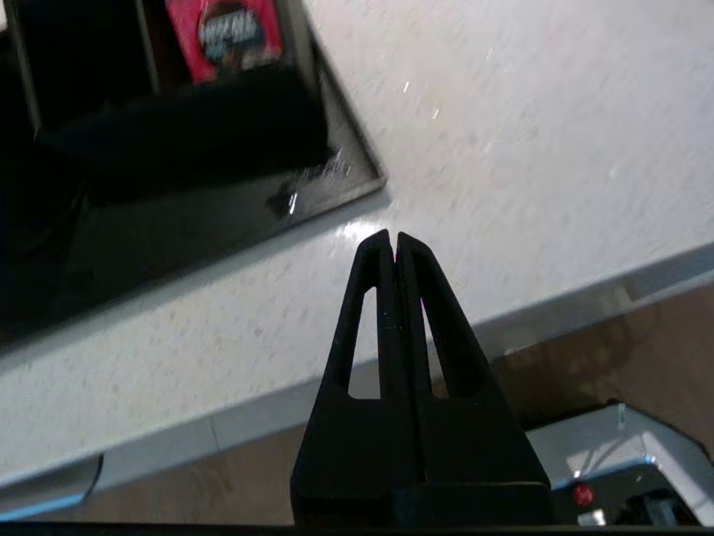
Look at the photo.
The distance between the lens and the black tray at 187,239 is 0.325 metres.
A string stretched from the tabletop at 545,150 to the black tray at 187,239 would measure 0.247 metres.
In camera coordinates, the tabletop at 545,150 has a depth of 0.323 metres.
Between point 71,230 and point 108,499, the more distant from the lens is point 108,499.
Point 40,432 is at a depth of 0.309 metres.
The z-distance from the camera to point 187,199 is 0.333 metres.
